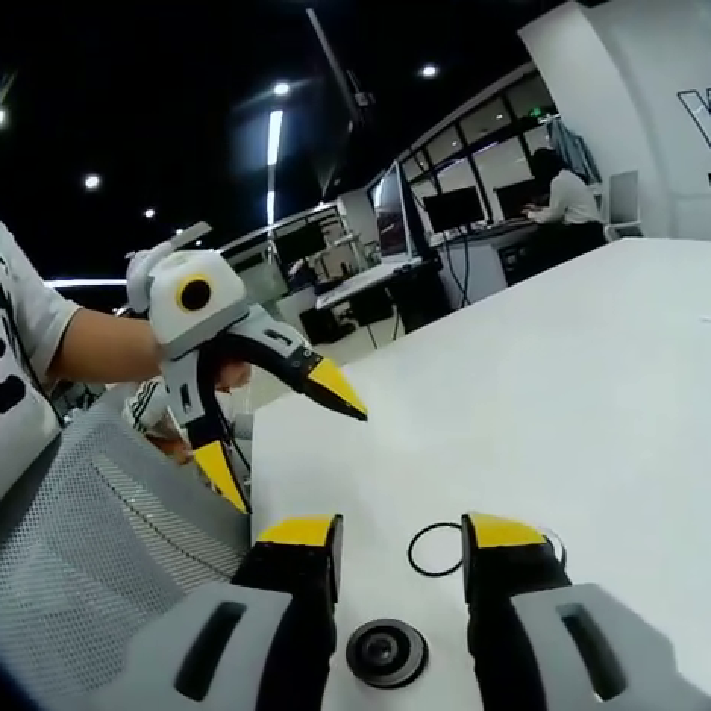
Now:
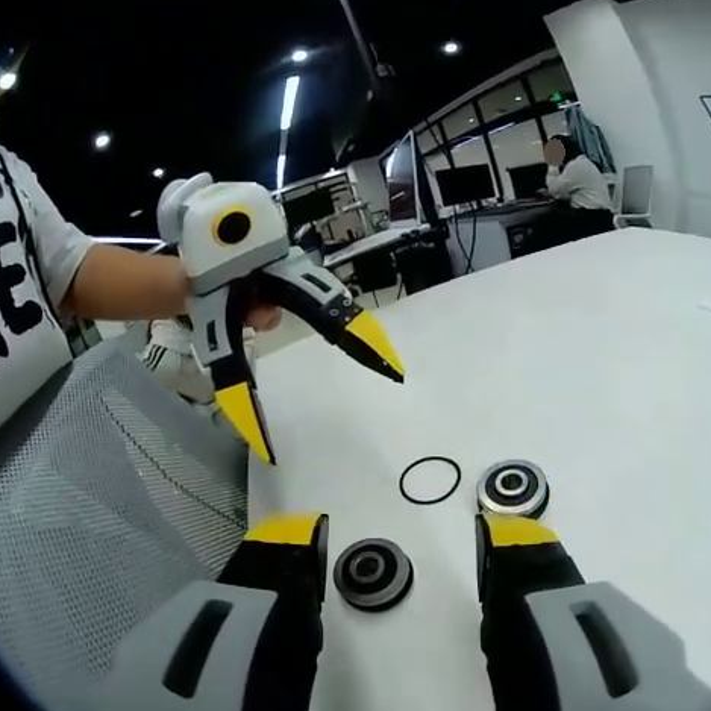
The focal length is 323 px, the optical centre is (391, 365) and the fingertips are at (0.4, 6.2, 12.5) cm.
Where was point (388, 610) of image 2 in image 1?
[403, 687]
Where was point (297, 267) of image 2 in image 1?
[259, 324]
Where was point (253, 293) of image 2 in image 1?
[222, 352]
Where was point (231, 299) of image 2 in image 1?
[200, 361]
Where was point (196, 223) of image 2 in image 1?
[161, 293]
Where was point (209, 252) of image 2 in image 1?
[176, 319]
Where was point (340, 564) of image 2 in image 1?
[352, 644]
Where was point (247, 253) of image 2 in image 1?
[211, 317]
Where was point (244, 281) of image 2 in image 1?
[211, 343]
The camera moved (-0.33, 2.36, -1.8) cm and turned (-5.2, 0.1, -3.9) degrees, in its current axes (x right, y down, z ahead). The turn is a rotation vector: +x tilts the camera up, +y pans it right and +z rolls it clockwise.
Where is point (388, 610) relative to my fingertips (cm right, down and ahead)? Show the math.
Same point in image 1: (403, 687)
Lens distortion: too large to triangulate
Estimated depth ≈ 13.4 cm
Right of the camera ≈ -0.1 cm
Down from the camera ≈ 12.9 cm
Offset = (right, down, depth) − fingertips = (-0.1, 12.9, 13.4) − (0.4, 6.2, 12.5) = (-0.5, 6.7, 0.9) cm
Between the fingers? no
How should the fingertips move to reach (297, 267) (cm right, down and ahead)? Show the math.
Same point in image 1: (259, 324)
Lens distortion: too large to triangulate
Estimated depth ≈ 21.6 cm
Right of the camera ≈ -6.7 cm
Down from the camera ≈ -7.0 cm
Offset = (right, down, depth) − fingertips = (-6.7, -7.0, 21.6) − (0.4, 6.2, 12.5) = (-7.1, -13.2, 9.1) cm
Between the fingers? no
